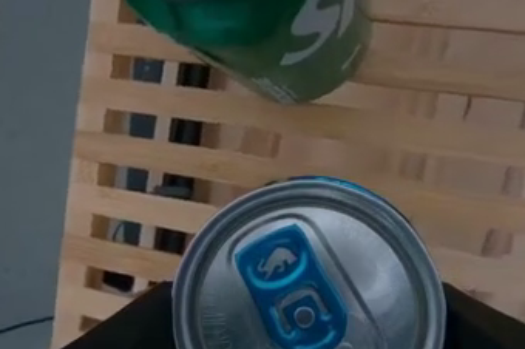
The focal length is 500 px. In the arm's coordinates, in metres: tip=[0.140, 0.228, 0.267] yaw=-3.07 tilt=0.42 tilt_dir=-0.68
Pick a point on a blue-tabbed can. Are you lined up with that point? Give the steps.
Blue-tabbed can: pixel (308, 312)
Going straight down, the gripper lands at: (315, 310)
Offset right in the picture ~ 0.002 m
Offset up in the picture ~ 0.003 m
Picture right, in the arm's axes = (cos(yaw), sin(yaw)) = (cos(-3.07), sin(-3.07)) = (-0.997, -0.072)
Picture up, in the arm's axes = (-sin(yaw), cos(yaw)) = (0.072, -0.997)
Move = offset right * picture right + offset up * picture up = 0.002 * (-0.997, -0.072) + 0.003 * (0.072, -0.997) = (-0.002, -0.003) m
New position = tip + move = (0.140, 0.228) + (-0.002, -0.003) = (0.138, 0.225) m
Distance to move = sqrt((-0.002)**2 + (-0.003)**2) = 0.004 m
Lined up (within 0.02 m)? 0.004 < 0.02, so yes
